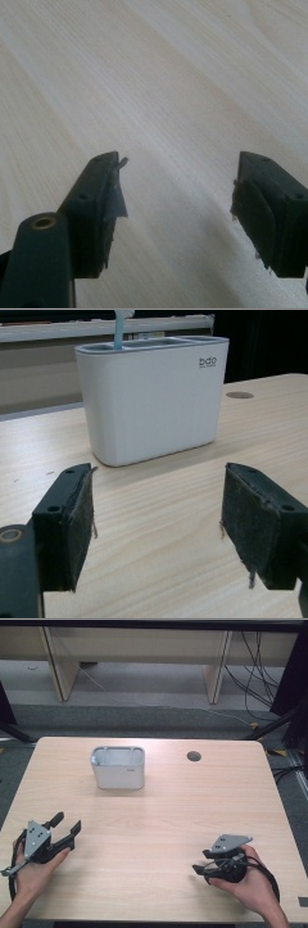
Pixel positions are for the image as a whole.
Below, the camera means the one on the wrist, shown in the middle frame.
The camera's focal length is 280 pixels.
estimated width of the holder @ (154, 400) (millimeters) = 142
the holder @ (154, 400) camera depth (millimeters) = 265
